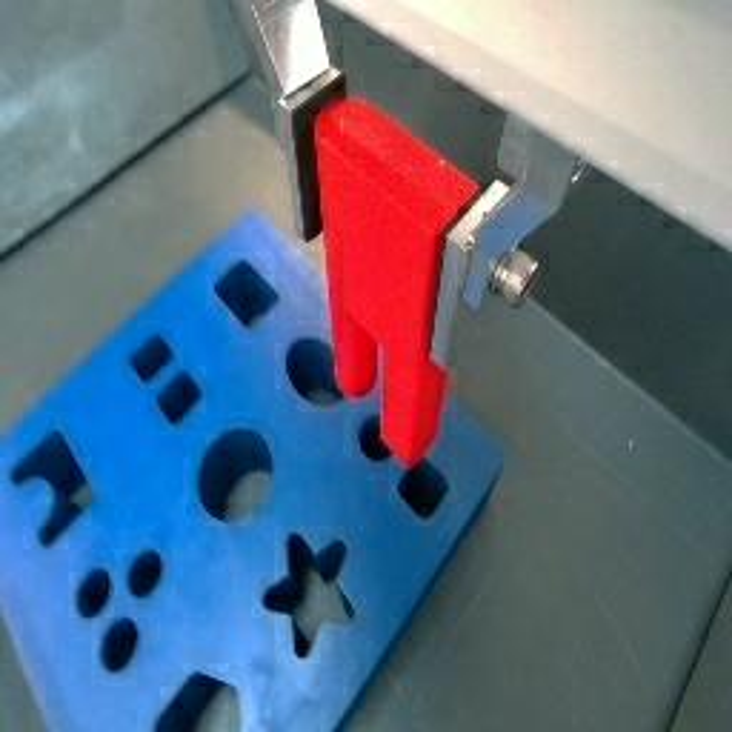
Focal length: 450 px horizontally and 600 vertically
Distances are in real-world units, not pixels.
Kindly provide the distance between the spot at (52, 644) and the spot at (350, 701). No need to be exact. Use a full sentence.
The direct distance between the spot at (52, 644) and the spot at (350, 701) works out to 0.15 m.

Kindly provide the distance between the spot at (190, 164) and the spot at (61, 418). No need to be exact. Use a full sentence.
The direct distance between the spot at (190, 164) and the spot at (61, 418) works out to 0.25 m.

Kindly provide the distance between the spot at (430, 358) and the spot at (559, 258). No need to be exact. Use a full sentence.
The direct distance between the spot at (430, 358) and the spot at (559, 258) works out to 0.23 m.

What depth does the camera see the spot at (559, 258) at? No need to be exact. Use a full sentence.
Seen from the camera, the spot at (559, 258) lies at a depth of 0.32 m.

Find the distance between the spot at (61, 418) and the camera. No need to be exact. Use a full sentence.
As far as I can tell, the spot at (61, 418) is 0.27 m from the camera.

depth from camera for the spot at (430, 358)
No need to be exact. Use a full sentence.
The image puts the spot at (430, 358) at a depth of 0.14 m.

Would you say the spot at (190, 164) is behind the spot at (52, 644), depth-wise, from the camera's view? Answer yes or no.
yes

